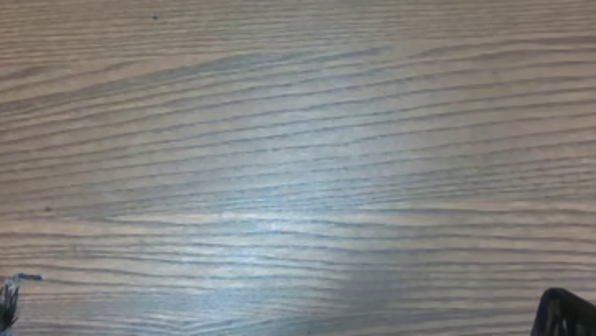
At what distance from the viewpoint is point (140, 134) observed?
395 mm

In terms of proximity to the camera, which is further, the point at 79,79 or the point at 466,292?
the point at 79,79

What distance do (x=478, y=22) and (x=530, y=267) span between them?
7.19 inches

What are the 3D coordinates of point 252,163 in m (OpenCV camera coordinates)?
(-0.033, -0.004, 0.390)

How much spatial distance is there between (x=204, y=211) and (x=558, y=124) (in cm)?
26.4

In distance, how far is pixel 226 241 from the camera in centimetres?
38.2

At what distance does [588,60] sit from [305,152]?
0.733 feet

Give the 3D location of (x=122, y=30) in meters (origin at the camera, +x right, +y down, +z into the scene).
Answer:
(-0.139, -0.109, 0.409)

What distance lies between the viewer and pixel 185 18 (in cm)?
41.0

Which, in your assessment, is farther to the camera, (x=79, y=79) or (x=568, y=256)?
(x=79, y=79)

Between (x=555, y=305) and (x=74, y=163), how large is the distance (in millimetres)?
365

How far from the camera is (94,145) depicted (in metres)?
0.394

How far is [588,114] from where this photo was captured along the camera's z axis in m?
0.394

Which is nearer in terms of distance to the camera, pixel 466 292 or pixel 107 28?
pixel 466 292

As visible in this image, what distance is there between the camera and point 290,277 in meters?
0.377

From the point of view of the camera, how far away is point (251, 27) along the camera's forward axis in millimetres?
409

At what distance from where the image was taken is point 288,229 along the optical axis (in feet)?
1.255

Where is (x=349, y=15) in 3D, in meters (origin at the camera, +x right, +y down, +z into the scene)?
(0.040, -0.119, 0.409)

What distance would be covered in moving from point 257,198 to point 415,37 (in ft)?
0.562

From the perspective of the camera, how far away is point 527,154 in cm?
38.9

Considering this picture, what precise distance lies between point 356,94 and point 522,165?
12.8cm
